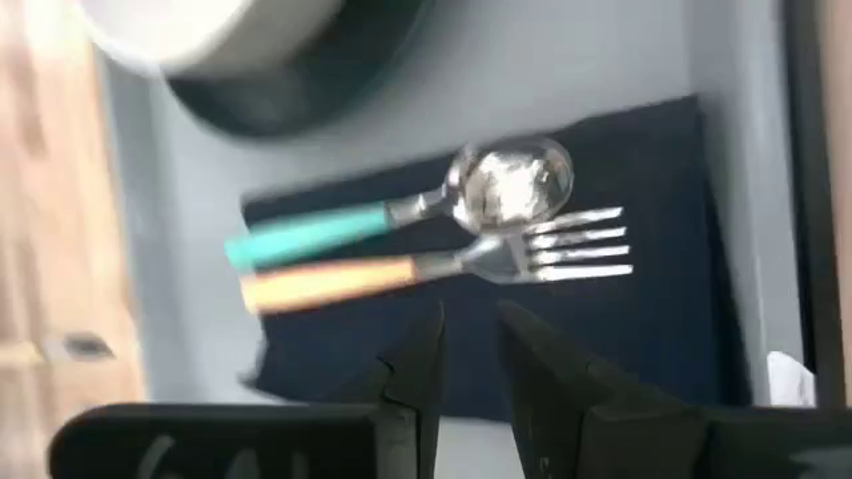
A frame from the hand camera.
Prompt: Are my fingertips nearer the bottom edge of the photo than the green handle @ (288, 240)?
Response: yes

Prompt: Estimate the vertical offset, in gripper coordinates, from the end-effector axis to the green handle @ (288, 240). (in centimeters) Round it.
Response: down: 2 cm

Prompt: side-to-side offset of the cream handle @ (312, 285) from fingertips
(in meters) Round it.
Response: left: 0.07 m

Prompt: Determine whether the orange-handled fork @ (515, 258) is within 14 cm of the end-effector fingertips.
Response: yes

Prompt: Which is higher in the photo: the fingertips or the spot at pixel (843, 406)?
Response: the fingertips

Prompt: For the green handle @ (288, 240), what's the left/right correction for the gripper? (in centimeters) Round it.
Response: left: 8 cm

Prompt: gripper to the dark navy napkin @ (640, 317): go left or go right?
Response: right

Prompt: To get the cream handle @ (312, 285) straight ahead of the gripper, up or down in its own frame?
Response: down

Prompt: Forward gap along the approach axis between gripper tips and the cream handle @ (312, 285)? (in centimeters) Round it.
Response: 10 cm

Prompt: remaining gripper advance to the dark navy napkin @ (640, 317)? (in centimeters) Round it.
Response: 3 cm

